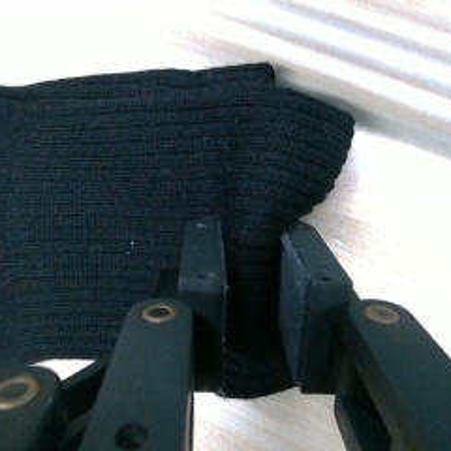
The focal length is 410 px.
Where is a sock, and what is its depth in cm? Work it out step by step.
Pixel: (6, 205)
Edges: (49, 358), (81, 98)
Apparent size = √((81 − 49)² + (358 − 98)²) = 262 px
Physical size ≈ 7.2 cm
Distance from the camera = focal length × physical size ÷ apparent size = 410 × 7.2 ÷ 262 = 11.3 cm
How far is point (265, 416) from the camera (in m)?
0.111
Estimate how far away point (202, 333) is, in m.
0.077
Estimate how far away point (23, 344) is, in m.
0.117
